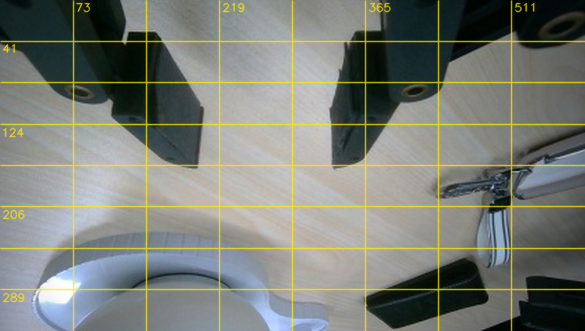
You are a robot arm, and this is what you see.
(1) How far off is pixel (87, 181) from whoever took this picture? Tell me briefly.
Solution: Pixel (87, 181) sits 0.155 meters from the camera.
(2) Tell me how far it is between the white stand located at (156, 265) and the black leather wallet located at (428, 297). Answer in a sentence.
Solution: The vector from the white stand located at (156, 265) to the black leather wallet located at (428, 297) has a length of 0.252 meters.
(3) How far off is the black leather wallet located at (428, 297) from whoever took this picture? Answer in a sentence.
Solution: The camera is separated from the black leather wallet located at (428, 297) by 0.293 meters.
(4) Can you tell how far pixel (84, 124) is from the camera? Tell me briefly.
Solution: Pixel (84, 124) has a depth from the camera of 0.133 meters.
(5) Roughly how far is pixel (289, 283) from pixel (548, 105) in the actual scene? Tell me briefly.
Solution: Between pixel (289, 283) and pixel (548, 105), the distance is 0.225 meters.
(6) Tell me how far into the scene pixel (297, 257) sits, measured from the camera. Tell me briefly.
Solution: Pixel (297, 257) has a depth from the camera of 0.237 meters.
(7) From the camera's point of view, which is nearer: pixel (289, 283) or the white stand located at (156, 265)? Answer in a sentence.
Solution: Measured from the camera, the closer of pixel (289, 283) and the white stand located at (156, 265) is the white stand located at (156, 265).
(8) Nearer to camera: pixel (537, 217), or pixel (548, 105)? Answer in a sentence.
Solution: For pixel (537, 217) versus pixel (548, 105), closer to the camera is pixel (548, 105).
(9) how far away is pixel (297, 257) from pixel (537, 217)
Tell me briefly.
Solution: The distance from pixel (537, 217) to pixel (297, 257) is 0.204 meters.
